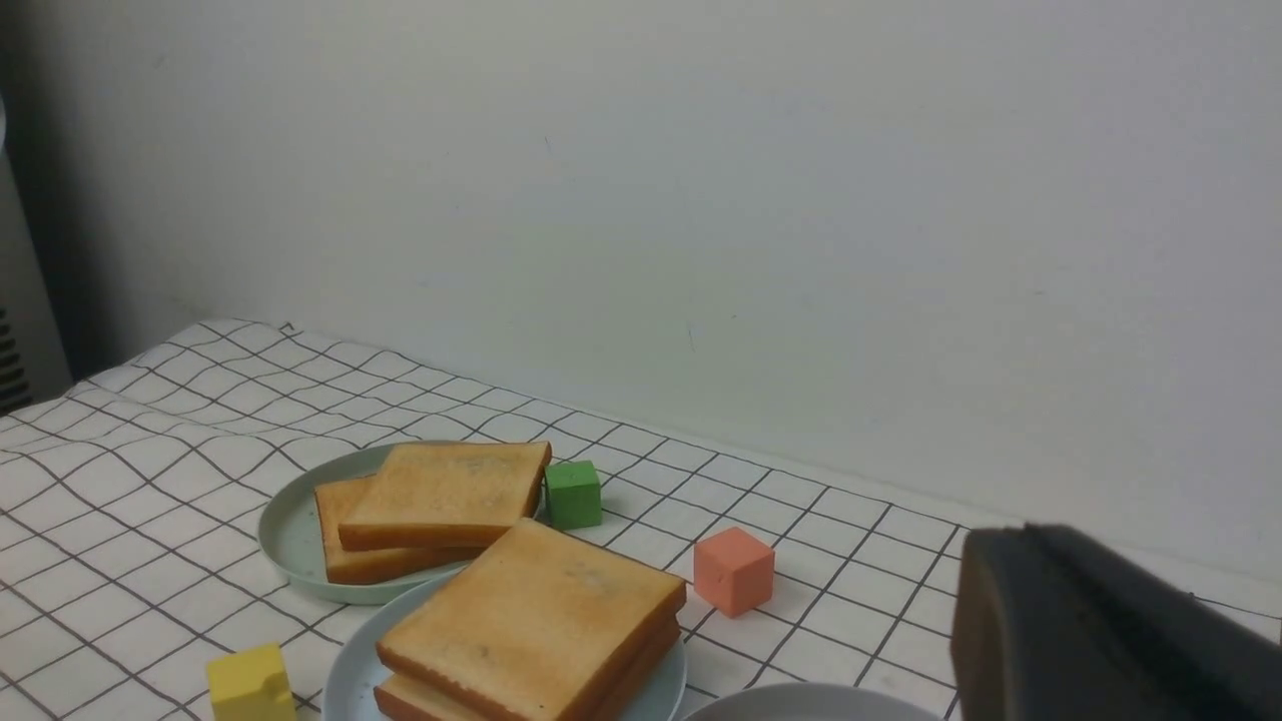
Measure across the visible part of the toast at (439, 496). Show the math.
Real span ≈ 11.6 cm
Edges: (363, 497), (538, 496)
Apparent span = sqrt((538 - 363)^2 + (497 - 496)^2) = 175 px
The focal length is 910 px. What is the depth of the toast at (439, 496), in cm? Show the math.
Depth = focal length * real span / apparent span = 910 * 11.6 / 175 = 60.3 cm
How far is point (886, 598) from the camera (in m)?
0.565
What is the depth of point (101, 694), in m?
0.492
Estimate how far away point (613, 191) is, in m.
0.712
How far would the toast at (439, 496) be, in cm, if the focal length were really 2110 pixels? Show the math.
Depth = focal length * real span / apparent span = 2110 * 11.6 / 175 = 139.9 cm
